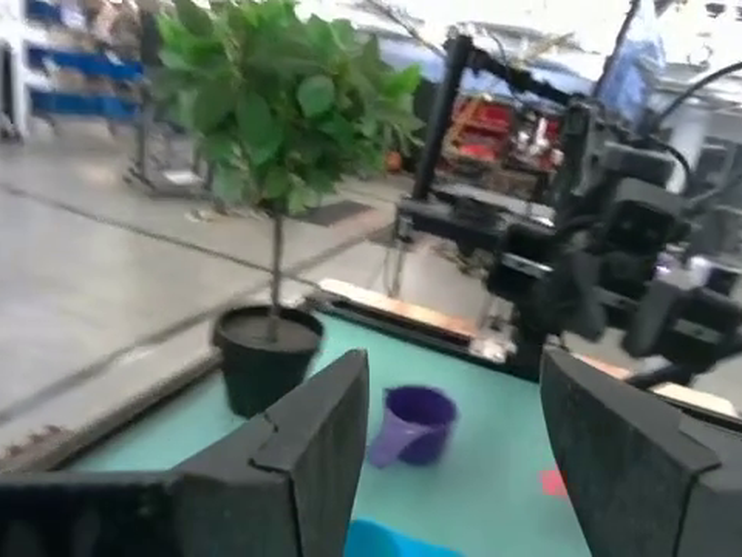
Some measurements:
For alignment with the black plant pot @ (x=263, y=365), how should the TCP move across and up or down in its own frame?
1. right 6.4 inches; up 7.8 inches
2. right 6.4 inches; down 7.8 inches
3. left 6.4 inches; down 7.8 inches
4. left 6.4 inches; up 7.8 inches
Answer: 3.
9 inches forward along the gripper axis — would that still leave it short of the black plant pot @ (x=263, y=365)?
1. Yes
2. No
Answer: 1.
